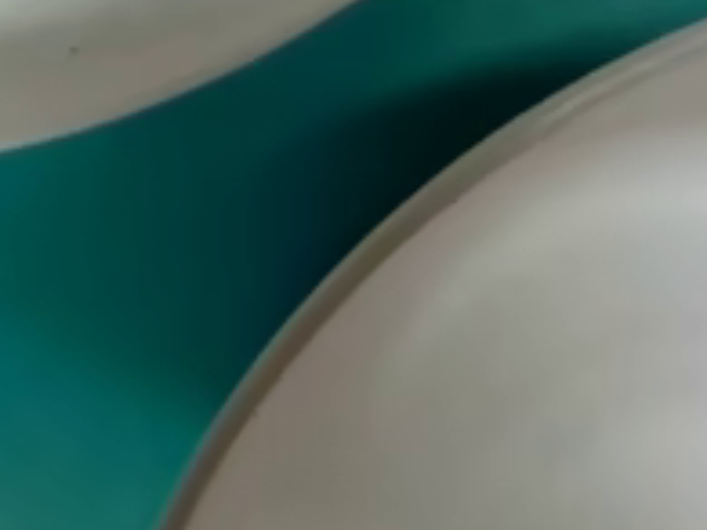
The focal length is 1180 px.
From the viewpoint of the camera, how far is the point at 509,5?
125 mm

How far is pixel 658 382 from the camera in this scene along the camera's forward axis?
124mm

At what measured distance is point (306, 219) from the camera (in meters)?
0.127

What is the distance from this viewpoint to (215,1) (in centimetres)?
12.0

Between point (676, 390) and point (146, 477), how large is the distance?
56 millimetres

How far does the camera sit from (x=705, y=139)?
0.384ft

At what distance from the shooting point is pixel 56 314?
12.9 cm

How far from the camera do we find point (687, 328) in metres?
0.123

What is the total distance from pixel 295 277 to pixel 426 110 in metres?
0.022

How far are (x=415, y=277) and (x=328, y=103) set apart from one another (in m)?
0.021

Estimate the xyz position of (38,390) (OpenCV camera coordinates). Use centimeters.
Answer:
(-3.6, 1.4, 13.0)

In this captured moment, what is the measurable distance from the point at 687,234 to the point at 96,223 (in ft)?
0.196

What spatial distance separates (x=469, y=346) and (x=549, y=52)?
3.1 cm

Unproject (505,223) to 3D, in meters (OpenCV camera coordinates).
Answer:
(0.014, -0.004, 0.119)

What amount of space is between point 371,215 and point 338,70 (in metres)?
0.016

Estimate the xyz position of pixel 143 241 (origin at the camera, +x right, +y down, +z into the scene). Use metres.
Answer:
(-0.023, -0.003, 0.128)

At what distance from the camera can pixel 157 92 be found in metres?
0.113

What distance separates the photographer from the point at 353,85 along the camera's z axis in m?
0.125
